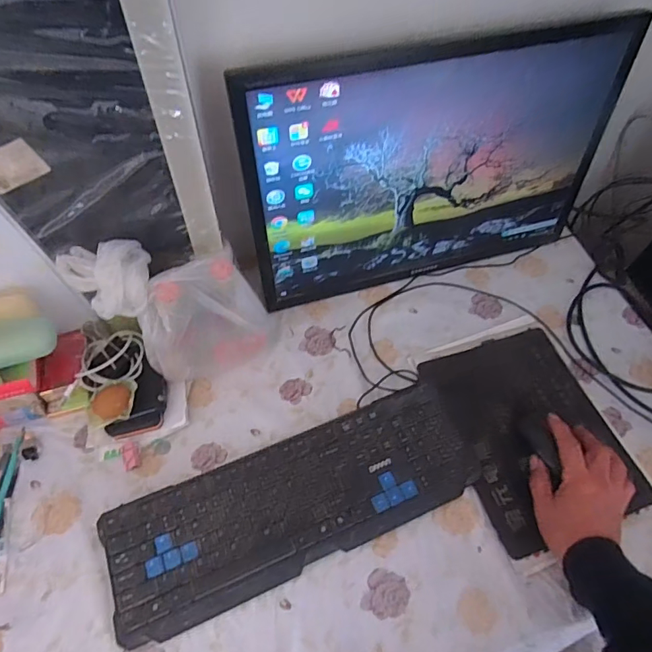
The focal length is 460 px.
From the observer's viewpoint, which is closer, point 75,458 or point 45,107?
point 45,107

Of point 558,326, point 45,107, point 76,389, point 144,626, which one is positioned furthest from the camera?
point 558,326

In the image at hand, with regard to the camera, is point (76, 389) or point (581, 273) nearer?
point (76, 389)

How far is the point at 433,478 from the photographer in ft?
1.84

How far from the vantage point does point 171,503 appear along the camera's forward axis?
0.53 meters

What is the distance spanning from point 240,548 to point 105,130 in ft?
1.51

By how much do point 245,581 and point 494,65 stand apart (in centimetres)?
64.4

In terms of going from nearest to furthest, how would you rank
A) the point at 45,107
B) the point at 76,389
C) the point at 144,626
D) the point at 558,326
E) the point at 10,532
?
the point at 45,107 < the point at 144,626 < the point at 10,532 < the point at 76,389 < the point at 558,326

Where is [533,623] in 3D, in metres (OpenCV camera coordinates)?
(0.225, 0.323, 0.506)

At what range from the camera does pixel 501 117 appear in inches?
22.85

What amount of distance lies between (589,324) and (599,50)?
0.37m

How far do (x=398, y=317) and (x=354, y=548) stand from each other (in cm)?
33.2

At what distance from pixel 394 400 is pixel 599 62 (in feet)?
1.61

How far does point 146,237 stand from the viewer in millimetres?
569

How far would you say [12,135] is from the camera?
432 mm

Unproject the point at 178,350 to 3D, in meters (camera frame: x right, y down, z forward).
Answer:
(-0.184, 0.030, 0.576)

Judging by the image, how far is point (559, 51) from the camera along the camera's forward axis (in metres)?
0.54

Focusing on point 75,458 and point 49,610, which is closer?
point 49,610

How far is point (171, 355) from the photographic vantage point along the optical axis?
57.4 cm

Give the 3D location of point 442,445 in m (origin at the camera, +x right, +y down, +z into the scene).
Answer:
(0.146, 0.149, 0.579)

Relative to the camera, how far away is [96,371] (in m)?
0.58

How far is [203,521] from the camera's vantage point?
0.53 m

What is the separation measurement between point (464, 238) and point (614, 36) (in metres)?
0.30
